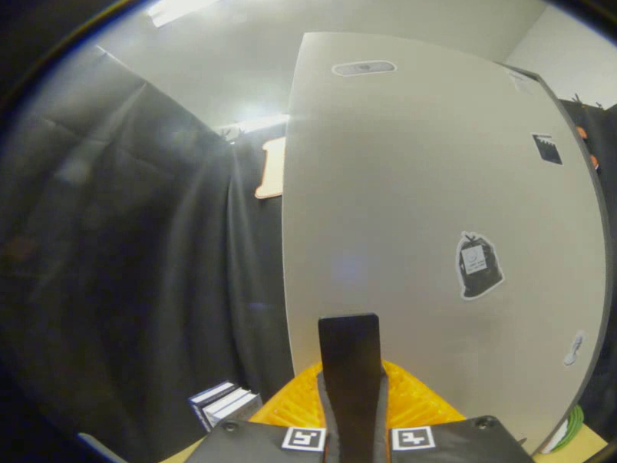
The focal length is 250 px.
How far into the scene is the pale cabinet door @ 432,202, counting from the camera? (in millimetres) 159 millimetres
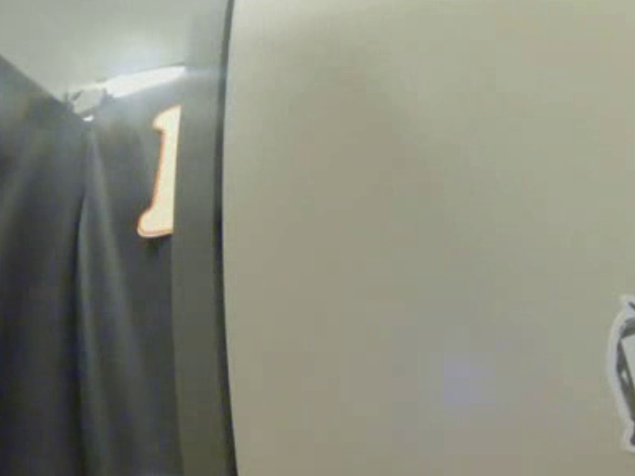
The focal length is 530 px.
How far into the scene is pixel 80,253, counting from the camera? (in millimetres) 967 millimetres
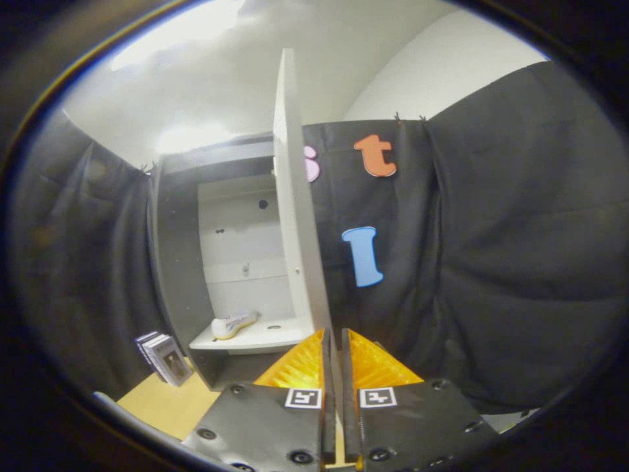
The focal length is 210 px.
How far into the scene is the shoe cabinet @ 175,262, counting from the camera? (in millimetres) 514 millimetres
